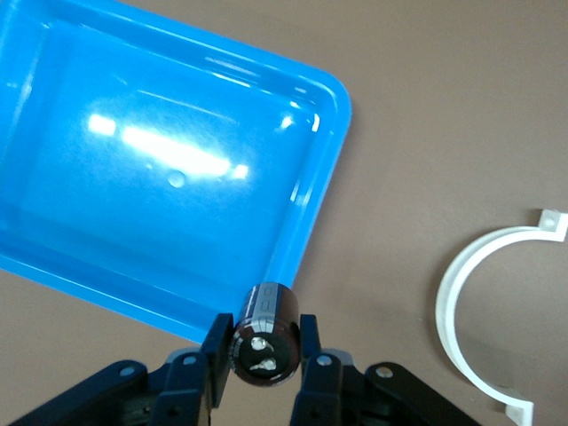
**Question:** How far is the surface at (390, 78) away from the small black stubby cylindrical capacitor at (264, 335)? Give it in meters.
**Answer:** About 0.28m

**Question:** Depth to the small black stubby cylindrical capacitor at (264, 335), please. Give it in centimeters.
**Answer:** About 14cm

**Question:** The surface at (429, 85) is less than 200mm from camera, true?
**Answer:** No

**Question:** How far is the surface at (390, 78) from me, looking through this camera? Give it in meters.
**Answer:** About 0.33m

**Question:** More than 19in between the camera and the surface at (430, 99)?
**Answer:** No

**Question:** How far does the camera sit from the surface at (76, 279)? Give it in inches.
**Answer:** About 13in

